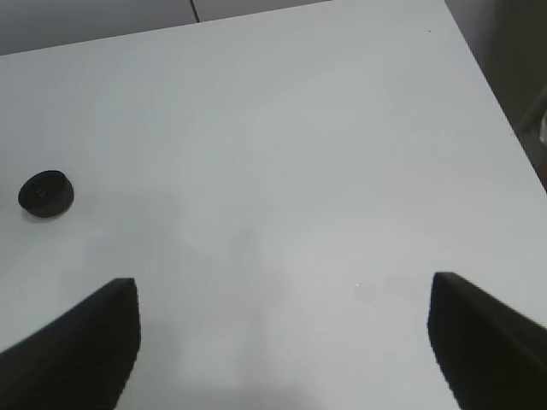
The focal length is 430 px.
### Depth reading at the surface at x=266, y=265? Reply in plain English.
The z-distance from the camera to the surface at x=266, y=265 is 40 cm.

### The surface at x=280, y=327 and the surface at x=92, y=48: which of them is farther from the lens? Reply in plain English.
Comparing the surface at x=92, y=48 and the surface at x=280, y=327, the more distant object is the surface at x=92, y=48.

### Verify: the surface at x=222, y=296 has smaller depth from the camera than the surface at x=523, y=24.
Yes.

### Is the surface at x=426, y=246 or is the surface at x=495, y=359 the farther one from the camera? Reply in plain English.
Given the surface at x=426, y=246 and the surface at x=495, y=359, the farther one from the lens is the surface at x=426, y=246.

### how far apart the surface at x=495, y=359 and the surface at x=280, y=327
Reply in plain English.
From the surface at x=495, y=359 to the surface at x=280, y=327 it is 30 cm.

